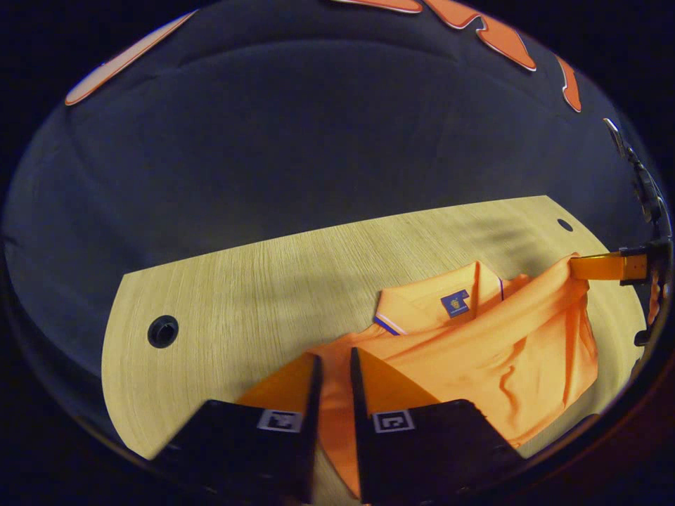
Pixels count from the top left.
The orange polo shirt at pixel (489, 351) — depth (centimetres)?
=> Estimated at 15.9 centimetres.
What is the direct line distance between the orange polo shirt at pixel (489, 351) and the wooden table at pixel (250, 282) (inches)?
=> approx 11.6 inches
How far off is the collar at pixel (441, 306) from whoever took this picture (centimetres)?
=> The camera is 22.7 centimetres from the collar at pixel (441, 306).
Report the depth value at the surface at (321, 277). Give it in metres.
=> Around 0.282 metres.
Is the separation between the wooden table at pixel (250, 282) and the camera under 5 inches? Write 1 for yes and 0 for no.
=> 0
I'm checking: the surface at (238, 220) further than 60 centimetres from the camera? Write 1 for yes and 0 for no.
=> 0
